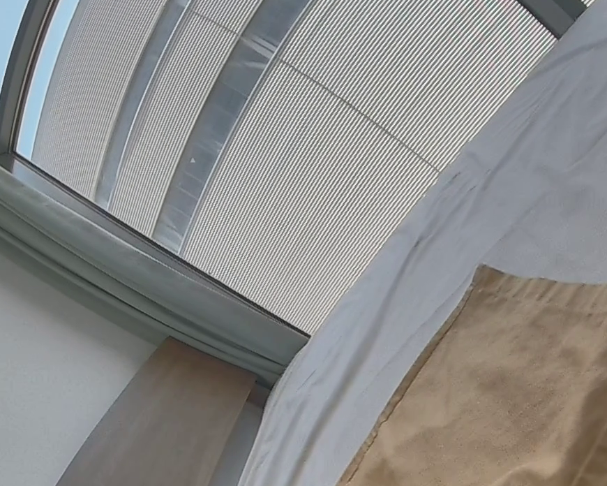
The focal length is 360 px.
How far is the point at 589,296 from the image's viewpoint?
0.18 metres

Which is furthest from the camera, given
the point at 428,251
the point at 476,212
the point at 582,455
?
the point at 428,251

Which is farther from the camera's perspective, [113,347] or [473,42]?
[113,347]

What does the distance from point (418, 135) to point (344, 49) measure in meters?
0.36

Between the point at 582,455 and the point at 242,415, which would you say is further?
the point at 242,415

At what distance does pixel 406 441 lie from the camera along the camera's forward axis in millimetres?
260

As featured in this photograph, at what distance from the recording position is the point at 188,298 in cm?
131.4

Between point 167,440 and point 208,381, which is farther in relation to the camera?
point 208,381

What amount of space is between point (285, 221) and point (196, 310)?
1.458ft

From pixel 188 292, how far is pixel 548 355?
1.27 m

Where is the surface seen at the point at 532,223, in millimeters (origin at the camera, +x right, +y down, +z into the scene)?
(223, -31, 319)

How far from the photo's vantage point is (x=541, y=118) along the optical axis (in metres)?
0.49

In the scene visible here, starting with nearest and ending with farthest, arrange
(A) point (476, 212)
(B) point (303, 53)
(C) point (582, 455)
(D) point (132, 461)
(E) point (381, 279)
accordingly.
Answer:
(C) point (582, 455) → (A) point (476, 212) → (E) point (381, 279) → (D) point (132, 461) → (B) point (303, 53)

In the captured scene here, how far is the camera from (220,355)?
1.38 m

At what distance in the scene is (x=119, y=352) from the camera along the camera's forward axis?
132.6 centimetres

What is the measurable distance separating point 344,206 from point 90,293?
1025 mm

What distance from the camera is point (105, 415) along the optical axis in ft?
3.42

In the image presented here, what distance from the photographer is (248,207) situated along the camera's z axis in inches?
53.02

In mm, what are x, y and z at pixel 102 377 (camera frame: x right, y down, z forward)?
(-734, 415, 1199)

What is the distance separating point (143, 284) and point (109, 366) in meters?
0.32

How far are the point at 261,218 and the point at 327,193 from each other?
0.25m

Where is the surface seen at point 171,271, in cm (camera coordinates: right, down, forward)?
(-47.3, 8.6, 132.6)

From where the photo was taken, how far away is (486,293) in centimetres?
30.8
